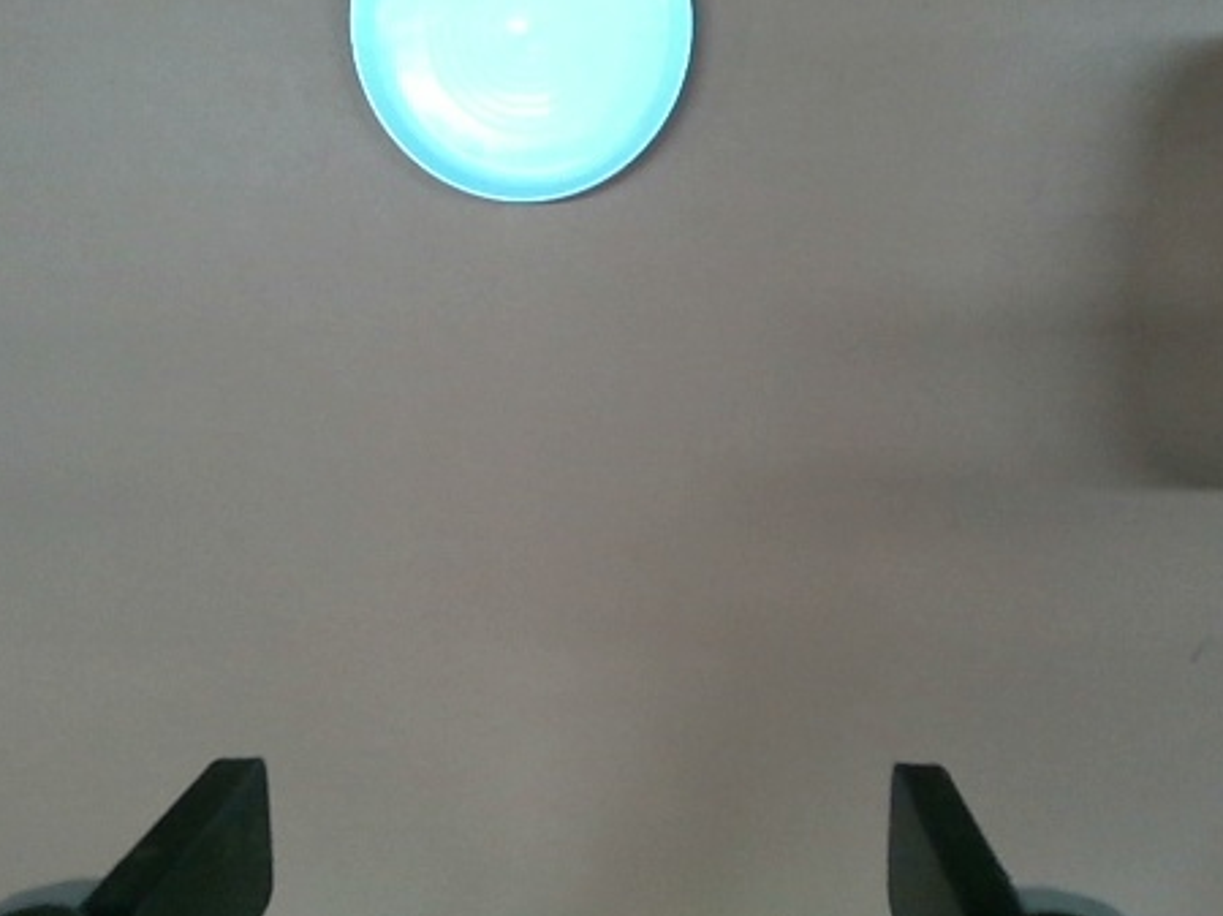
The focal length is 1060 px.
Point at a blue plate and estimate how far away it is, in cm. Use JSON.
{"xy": [523, 25], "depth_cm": 57.3}
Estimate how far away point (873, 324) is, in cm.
60.9
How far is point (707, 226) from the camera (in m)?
0.60
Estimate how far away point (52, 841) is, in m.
0.70
